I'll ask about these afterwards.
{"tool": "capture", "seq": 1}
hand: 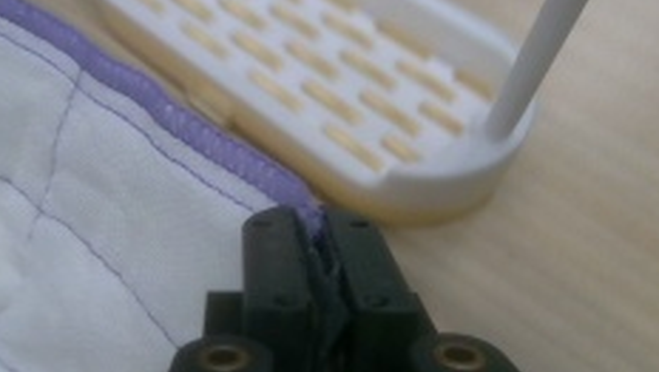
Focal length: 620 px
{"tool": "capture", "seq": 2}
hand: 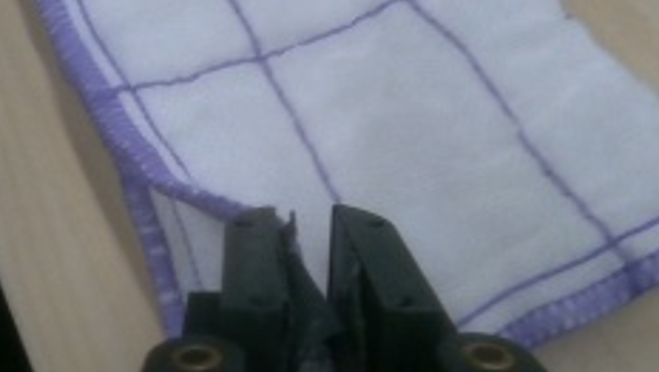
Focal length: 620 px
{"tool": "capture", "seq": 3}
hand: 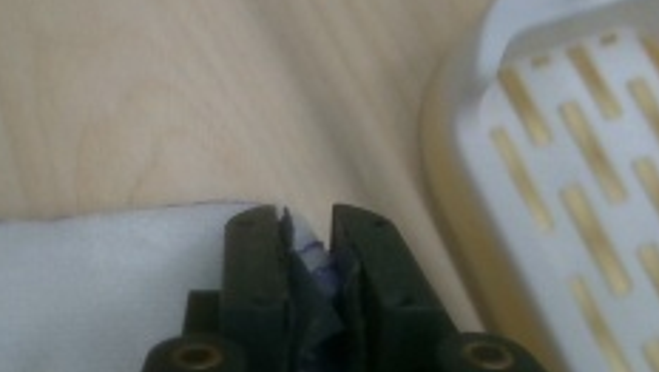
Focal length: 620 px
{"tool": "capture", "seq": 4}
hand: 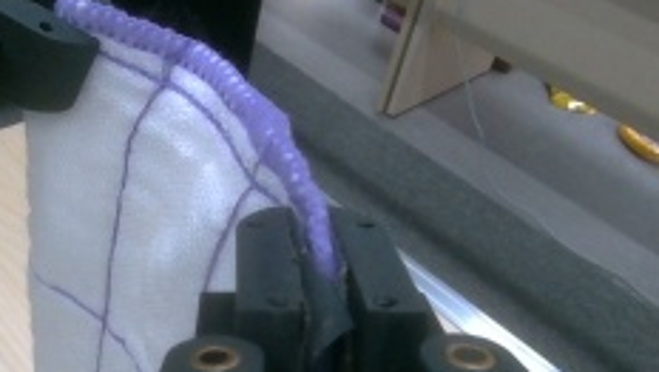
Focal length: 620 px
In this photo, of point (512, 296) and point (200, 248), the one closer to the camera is point (200, 248).
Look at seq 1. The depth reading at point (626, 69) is 0.227 m.
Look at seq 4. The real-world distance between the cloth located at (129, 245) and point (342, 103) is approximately 1.819 m.
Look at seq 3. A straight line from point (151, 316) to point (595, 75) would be 0.102 m long.
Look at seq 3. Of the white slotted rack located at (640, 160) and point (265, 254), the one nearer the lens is point (265, 254).
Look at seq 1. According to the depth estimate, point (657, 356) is 0.172 m from the camera.
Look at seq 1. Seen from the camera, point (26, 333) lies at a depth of 0.155 m.
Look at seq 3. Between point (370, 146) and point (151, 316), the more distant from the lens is point (370, 146).
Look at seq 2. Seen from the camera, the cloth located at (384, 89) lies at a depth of 0.166 m.
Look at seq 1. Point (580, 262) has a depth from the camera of 0.185 m.
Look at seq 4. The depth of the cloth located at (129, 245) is 0.125 m.
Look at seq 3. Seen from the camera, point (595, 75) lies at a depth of 0.136 m.
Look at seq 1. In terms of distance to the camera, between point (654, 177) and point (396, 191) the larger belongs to point (654, 177).
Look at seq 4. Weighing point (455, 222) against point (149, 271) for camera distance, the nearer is point (149, 271).
